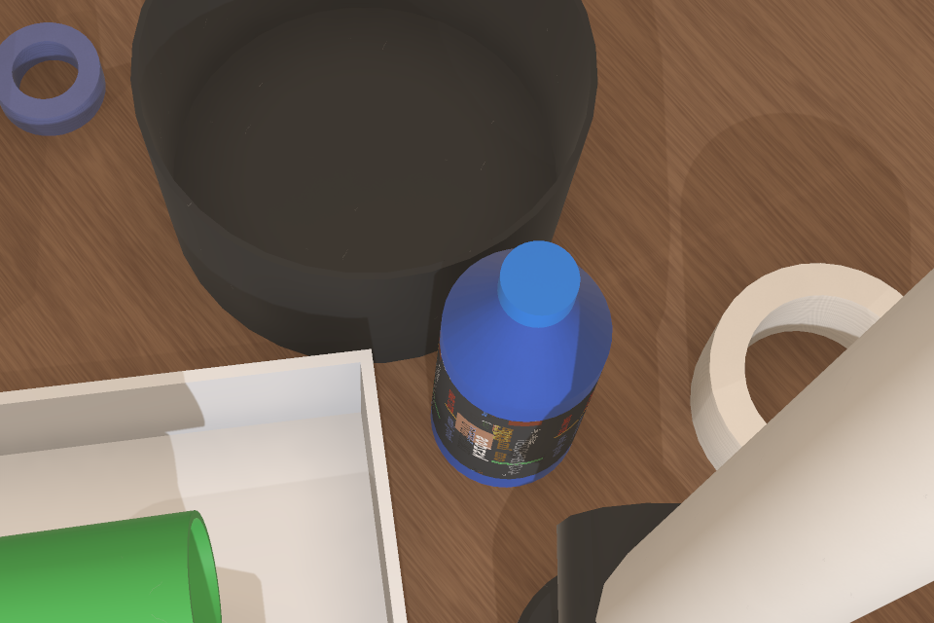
[request] From the camera's viewpoint, is the spot at pixel (630, 320) closer in than the bottle at (518, 363)?
[reply] Nope.
[request] 55 inches: is the spot at pixel (94, 493) farther than that from the camera?
[reply] Nope.
[request] Quick one: depth of the spot at pixel (807, 582)?
[reply] 16.6 inches.
[request] I need to know if the spot at pixel (213, 24) is closer than 15 inches to the camera.
[reply] Nope.
[request] Estimate how far from the lens the spot at pixel (908, 498) is.
[reply] 13.8 inches.
[request] Depth to the spot at pixel (473, 115), please.
[reply] 32.8 inches.
